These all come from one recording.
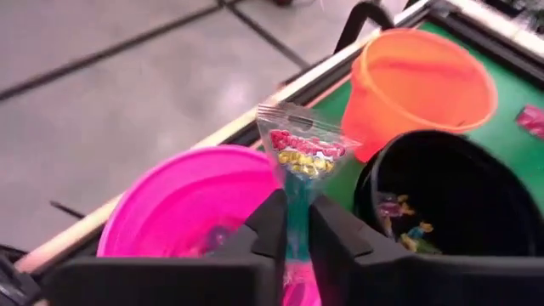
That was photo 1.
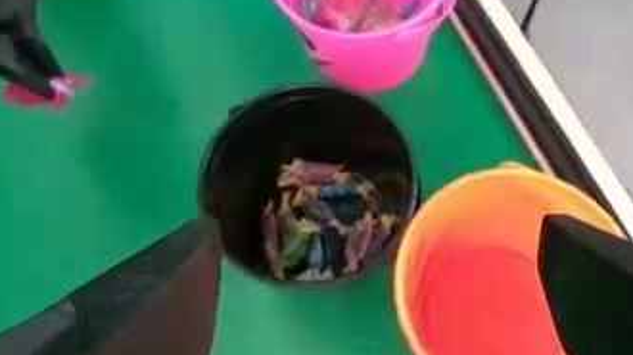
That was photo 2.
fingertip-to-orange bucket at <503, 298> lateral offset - Right by 121 mm
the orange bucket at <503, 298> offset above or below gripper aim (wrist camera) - Down by 229 mm
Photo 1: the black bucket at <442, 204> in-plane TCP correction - Right by 174 mm; down by 97 mm
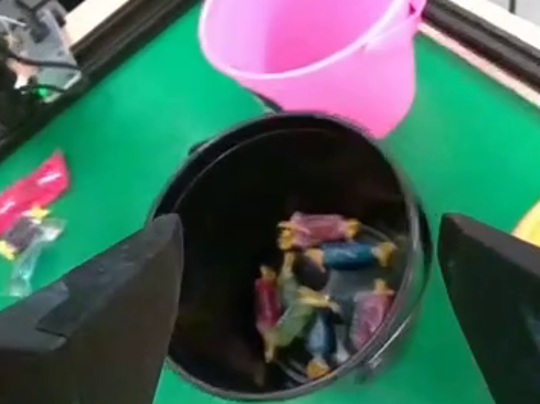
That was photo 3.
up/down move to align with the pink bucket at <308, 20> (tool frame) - Up by 12 mm
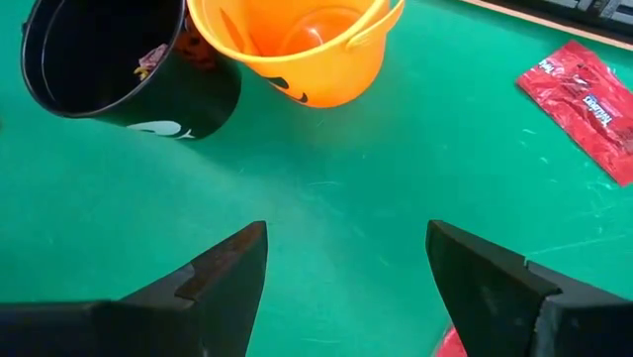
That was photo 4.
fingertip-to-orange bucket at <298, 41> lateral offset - Left by 35 mm
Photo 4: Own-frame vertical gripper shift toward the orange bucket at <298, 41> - Up
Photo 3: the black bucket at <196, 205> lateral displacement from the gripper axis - Left by 56 mm
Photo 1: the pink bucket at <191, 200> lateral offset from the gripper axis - Left by 86 mm
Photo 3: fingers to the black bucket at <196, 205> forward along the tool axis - 167 mm
